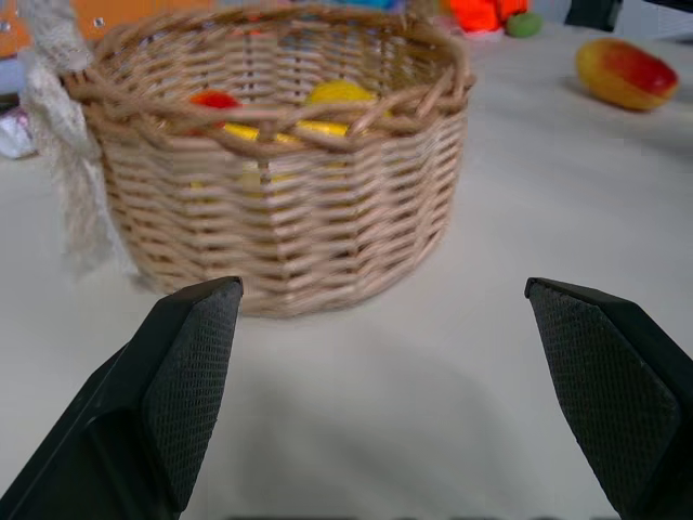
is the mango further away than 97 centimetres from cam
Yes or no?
No
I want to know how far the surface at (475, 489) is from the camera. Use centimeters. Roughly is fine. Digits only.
14
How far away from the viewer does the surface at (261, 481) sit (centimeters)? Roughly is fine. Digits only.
14
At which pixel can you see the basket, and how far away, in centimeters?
(282, 217), 17 centimetres
